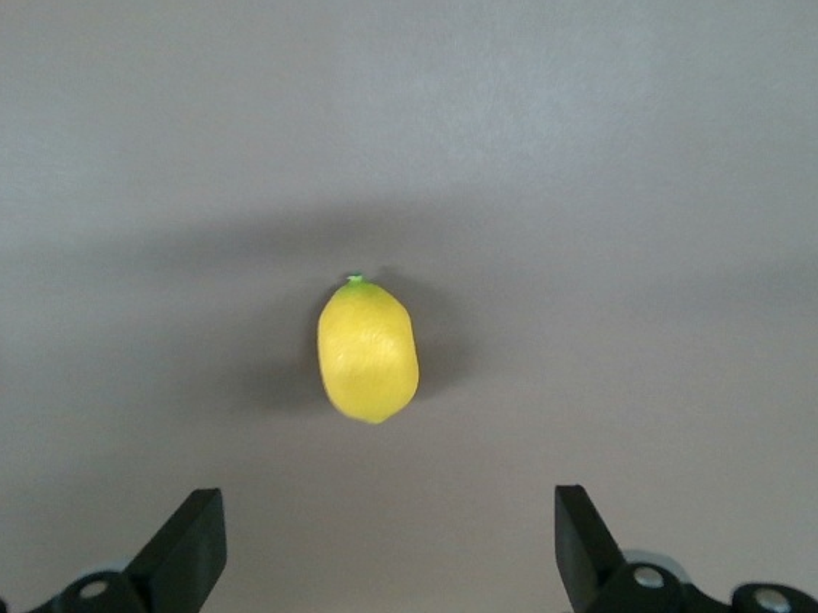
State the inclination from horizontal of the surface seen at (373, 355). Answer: Around 11°.
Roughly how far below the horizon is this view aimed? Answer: Around 77°.
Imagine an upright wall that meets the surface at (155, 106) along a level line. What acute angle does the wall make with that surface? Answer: Around 90°.
